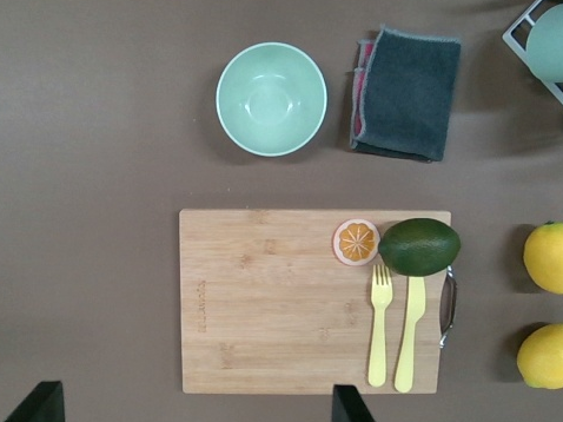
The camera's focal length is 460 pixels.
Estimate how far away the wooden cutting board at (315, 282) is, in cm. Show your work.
Real size: about 23.8 cm
Endpoints: (315, 210), (315, 394)
Size in pixels = 394 - 210 = 184 px
Distance = focal length * real size / size in pixels = 460 * 23.8 / 184 = 59.5 cm
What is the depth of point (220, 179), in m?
0.560
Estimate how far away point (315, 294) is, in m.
0.565
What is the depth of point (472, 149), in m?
0.550
